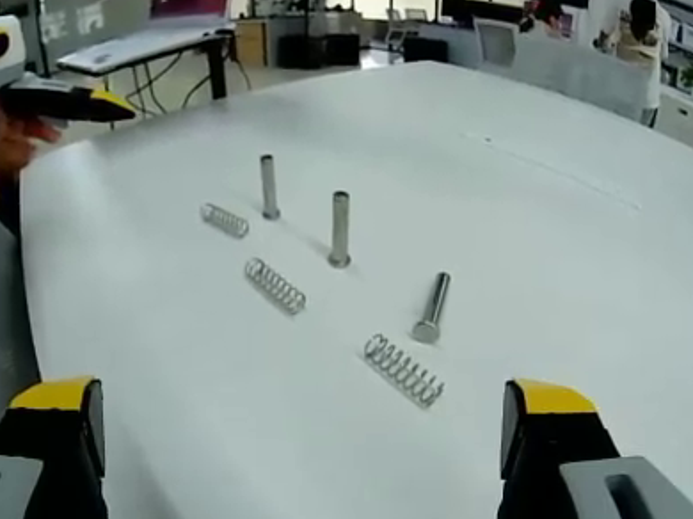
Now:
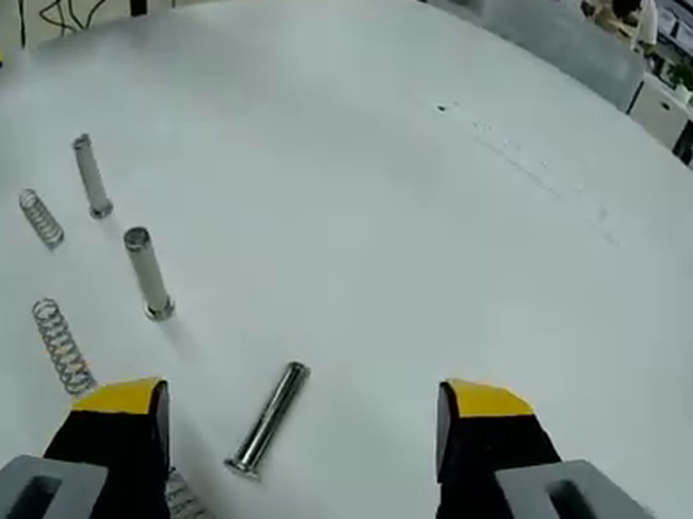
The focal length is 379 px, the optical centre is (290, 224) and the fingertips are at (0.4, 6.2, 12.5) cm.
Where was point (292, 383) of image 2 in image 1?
[442, 284]
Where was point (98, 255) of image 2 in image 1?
[280, 238]
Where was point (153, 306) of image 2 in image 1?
[338, 257]
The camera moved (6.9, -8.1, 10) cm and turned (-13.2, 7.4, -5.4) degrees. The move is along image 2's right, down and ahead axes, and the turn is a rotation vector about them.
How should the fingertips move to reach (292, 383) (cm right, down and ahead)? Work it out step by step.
Same point in image 1: (442, 284)
Lens distortion: small
Corrected for the turn = (442, 284) rotated by (13.2, -7.4, 5.4) degrees = (384, 207)
Parallax in y = 207 - 383 = -176 px
Pixels from centre = 207 - 224 = -17 px
Depth = (focal length * move down - pixels from centre * move ahead) / parallax = (379 * (-8.1) - (-17) * 10) / (-176) = (-3069.9 - (-170)) / (-176) = -2899.9 / (-176) = 16.5 cm
Right of the camera ~ 0.1 cm
Down from the camera ~ 7.4 cm
From the fingertips = (right, down, depth) - fingertips = (0.1, 7.4, 16.5) - (0.4, 6.2, 12.5) = (-0.3, 1.2, 4.0) cm
Is that point where the fingertips would close? no
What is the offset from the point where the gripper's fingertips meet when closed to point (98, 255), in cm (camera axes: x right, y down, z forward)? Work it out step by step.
Same point in image 1: (280, 238)
Lens distortion: too large to triangulate
Depth ~ 20.6 cm
Right of the camera ~ -11.5 cm
Down from the camera ~ 1.8 cm
From the fingertips = (right, down, depth) - fingertips = (-11.5, 1.8, 20.6) - (0.4, 6.2, 12.5) = (-11.9, -4.4, 8.1) cm
Is that point where the fingertips would close? no
